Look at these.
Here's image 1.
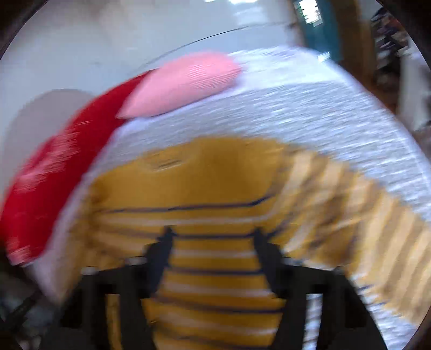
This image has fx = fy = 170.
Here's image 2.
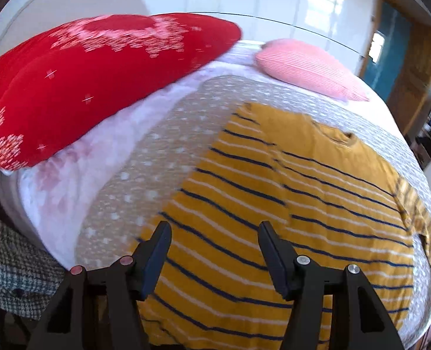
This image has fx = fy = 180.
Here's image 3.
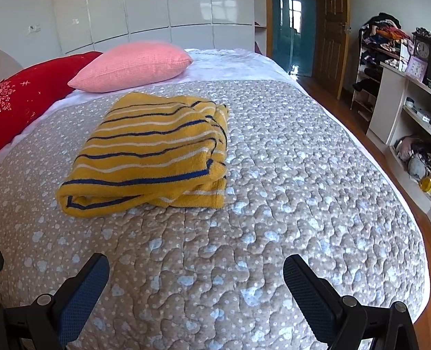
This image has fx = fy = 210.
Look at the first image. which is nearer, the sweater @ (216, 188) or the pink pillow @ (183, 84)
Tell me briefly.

The sweater.

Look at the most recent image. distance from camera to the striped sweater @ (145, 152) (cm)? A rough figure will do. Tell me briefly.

It's about 22 cm away.

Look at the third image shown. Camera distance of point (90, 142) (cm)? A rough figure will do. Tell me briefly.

About 25 cm from the camera.

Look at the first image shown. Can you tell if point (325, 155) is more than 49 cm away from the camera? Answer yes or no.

no

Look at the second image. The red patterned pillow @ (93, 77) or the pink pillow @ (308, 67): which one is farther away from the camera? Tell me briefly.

The pink pillow is farther.

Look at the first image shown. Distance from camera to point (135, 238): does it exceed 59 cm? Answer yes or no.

no

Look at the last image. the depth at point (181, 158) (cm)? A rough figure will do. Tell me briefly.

It's about 20 cm away.

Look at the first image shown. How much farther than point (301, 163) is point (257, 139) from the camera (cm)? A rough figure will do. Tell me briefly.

By about 7 cm.

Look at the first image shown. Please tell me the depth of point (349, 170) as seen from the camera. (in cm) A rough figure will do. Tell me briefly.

Maybe 20 cm.

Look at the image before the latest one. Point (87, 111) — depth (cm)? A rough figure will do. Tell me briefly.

It's 27 cm away.

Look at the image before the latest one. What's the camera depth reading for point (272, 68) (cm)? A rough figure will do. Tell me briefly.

It's 47 cm away.

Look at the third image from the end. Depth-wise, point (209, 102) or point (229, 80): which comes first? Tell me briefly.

Point (229, 80) is closer.

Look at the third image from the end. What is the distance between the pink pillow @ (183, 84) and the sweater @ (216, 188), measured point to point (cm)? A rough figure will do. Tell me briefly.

Around 34 cm.

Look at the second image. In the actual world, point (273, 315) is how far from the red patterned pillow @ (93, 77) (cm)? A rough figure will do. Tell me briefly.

It comes to 44 cm.

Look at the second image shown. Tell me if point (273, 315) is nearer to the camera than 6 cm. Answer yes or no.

no

